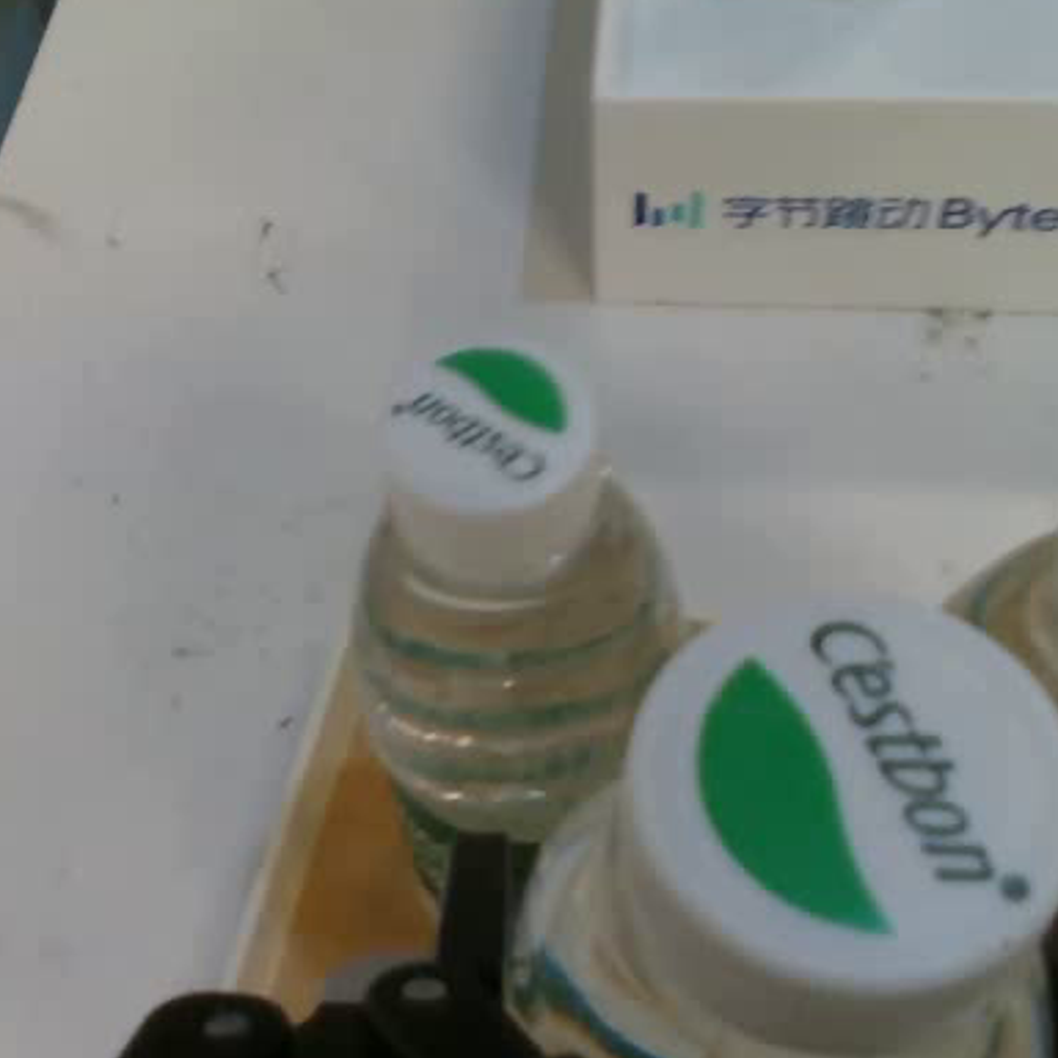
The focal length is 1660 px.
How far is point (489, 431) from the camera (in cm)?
23.1
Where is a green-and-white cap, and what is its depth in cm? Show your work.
Location: (497, 472)
Opposite edges: (494, 348), (494, 582)
Size in pixels = 582 - 348 = 234 px
True size: about 3.3 cm
Distance from the camera = focal length * true size / size in pixels = 1660 * 3.3 / 234 = 23.4 cm
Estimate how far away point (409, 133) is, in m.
0.510
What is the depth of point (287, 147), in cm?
51.3
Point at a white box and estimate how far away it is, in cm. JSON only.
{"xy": [954, 136], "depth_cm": 39.9}
